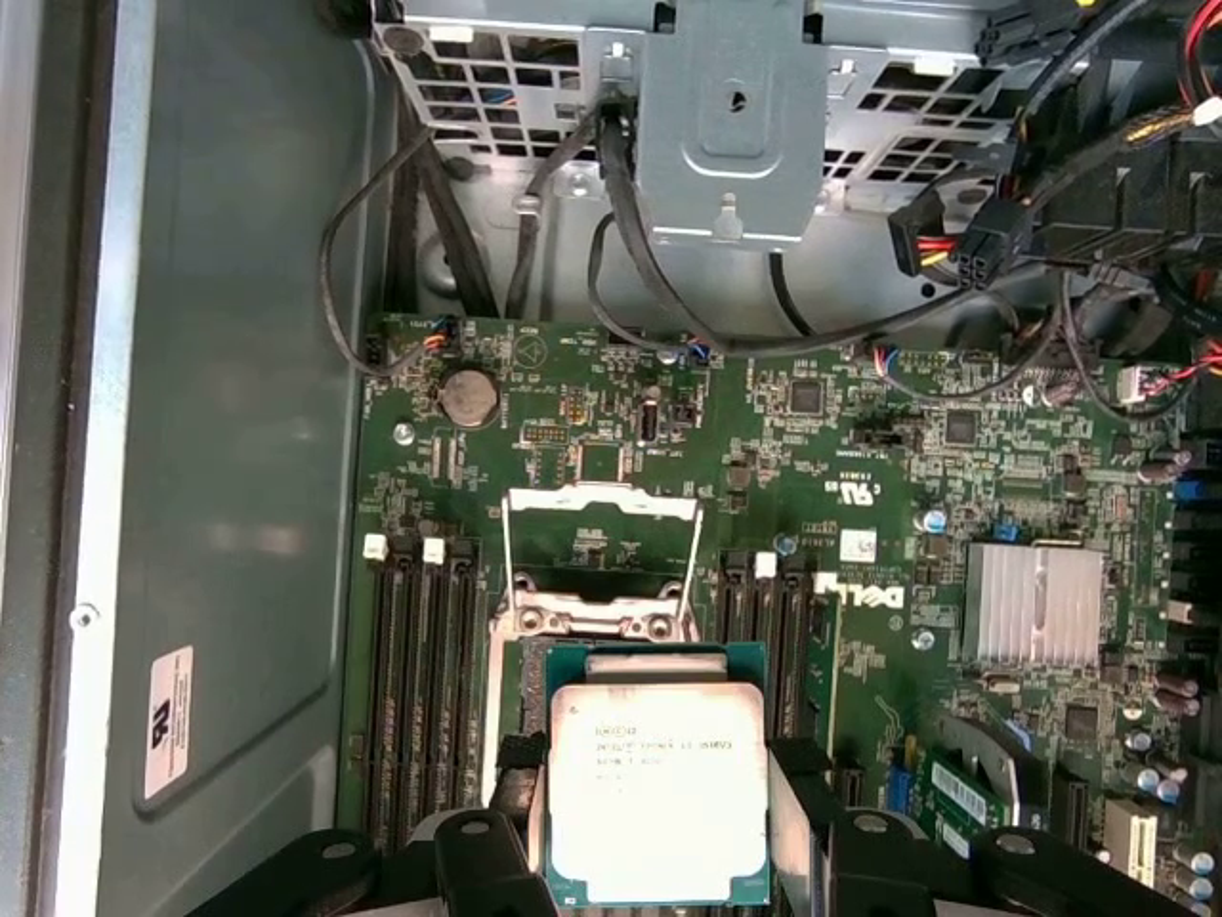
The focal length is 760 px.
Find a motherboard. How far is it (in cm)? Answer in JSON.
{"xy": [948, 568], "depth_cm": 27.6}
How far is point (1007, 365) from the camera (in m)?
0.277
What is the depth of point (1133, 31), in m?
0.197
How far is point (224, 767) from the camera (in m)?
0.194
